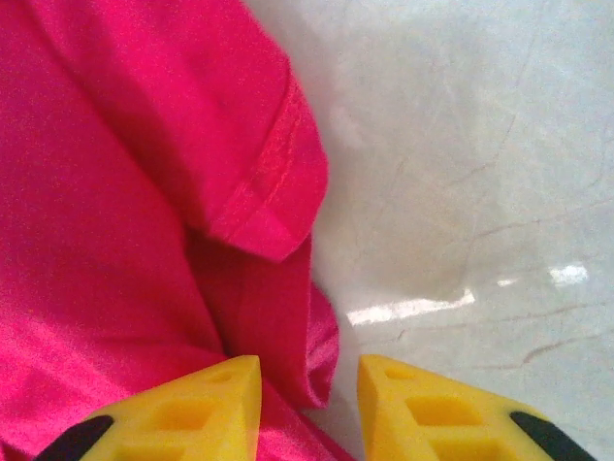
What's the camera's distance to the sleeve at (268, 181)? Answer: 93 mm
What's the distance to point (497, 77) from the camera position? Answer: 84 mm
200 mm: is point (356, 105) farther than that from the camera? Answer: no
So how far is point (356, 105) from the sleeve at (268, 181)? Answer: 29 mm
